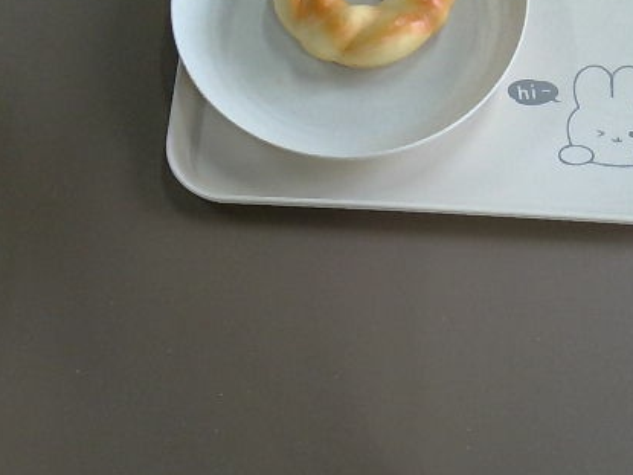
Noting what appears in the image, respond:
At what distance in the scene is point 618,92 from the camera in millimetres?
394

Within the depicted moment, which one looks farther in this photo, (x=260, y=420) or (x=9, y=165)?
(x=9, y=165)

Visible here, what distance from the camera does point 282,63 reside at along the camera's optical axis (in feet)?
1.360

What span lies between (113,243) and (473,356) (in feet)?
0.669

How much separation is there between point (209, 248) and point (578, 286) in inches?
7.83

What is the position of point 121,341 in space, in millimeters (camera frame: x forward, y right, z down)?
(378, -103, 55)

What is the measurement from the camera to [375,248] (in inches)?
14.98

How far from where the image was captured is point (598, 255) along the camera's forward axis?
1.207 ft

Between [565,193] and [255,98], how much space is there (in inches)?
7.12

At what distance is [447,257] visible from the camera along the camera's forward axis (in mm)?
375

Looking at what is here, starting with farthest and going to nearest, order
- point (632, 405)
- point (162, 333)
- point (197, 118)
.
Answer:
1. point (197, 118)
2. point (162, 333)
3. point (632, 405)

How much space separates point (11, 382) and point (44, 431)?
3.3 centimetres

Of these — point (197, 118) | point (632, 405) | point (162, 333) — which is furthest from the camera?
point (197, 118)

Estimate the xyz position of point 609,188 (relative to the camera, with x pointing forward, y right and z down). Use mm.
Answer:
(377, 159, -27)

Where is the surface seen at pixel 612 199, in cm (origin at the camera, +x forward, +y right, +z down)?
(37.5, 16.0, -2.1)

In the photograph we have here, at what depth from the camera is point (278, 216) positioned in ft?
1.284

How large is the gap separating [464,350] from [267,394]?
0.341ft

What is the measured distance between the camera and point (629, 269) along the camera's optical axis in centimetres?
36.4

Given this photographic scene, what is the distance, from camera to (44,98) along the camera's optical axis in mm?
427

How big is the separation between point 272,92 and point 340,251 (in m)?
0.102

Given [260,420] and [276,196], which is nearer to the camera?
[260,420]

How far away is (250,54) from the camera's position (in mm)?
418

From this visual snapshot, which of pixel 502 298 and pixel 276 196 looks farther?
pixel 276 196
